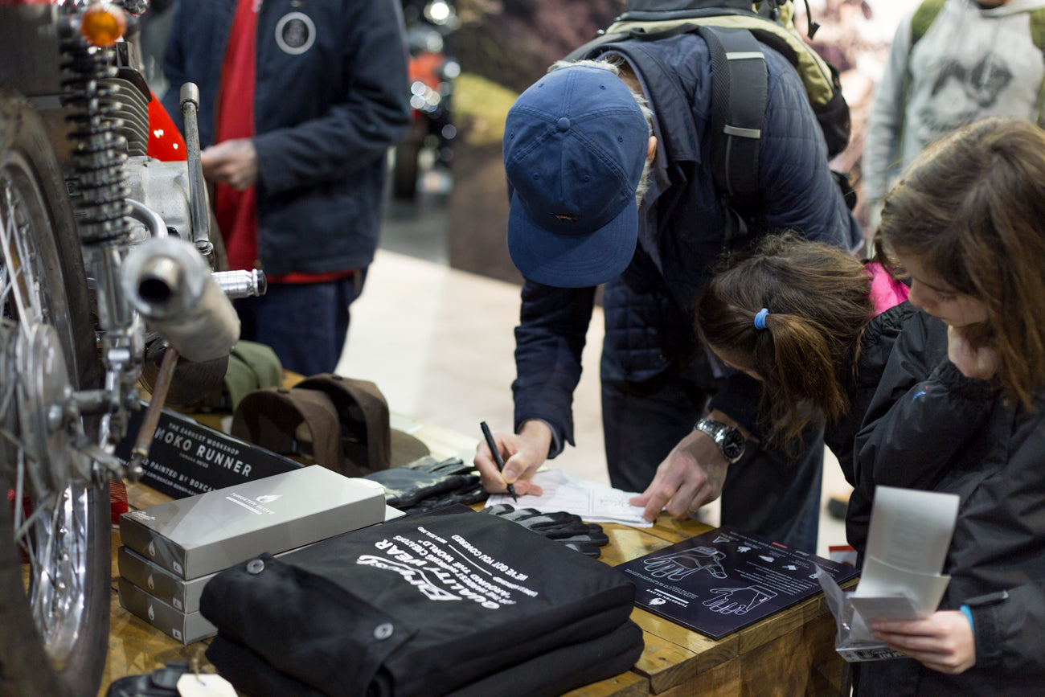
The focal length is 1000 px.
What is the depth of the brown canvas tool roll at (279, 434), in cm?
181.2
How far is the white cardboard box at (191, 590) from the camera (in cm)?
122.8
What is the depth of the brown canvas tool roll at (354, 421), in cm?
182.4
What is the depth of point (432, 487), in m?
1.655
